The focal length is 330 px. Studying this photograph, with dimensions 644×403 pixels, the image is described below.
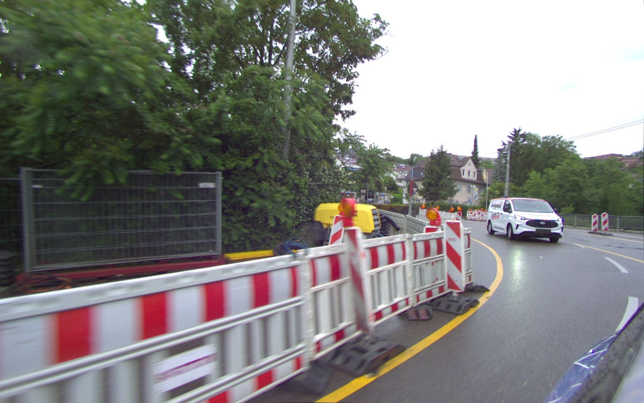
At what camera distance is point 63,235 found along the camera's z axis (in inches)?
307

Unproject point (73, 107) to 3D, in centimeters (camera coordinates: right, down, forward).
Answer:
(-475, -169, 649)

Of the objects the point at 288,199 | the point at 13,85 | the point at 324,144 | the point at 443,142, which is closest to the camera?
the point at 13,85

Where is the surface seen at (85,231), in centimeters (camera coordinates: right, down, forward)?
(-465, 65, 665)

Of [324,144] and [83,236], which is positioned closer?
[83,236]

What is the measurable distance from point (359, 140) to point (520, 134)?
7851 centimetres

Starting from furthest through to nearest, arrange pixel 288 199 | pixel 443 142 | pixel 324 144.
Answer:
pixel 443 142 > pixel 324 144 > pixel 288 199

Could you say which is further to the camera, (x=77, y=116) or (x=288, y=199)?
(x=288, y=199)

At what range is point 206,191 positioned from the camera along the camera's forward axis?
811 centimetres

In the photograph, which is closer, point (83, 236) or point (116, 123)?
point (116, 123)

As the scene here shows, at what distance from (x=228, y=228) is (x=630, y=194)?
6154cm

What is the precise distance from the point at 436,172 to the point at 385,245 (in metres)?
52.1

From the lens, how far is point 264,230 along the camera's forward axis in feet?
30.5

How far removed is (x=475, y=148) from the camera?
76962 mm

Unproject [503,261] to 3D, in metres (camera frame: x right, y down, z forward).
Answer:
(5.03, 1.65, 9.00)

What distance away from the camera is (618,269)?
802cm

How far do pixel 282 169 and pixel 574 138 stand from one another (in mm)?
84002

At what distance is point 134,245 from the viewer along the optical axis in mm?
7276

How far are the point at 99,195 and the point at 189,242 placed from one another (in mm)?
2137

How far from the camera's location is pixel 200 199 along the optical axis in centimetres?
754

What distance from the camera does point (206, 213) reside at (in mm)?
8335

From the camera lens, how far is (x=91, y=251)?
730cm

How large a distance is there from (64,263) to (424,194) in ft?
193
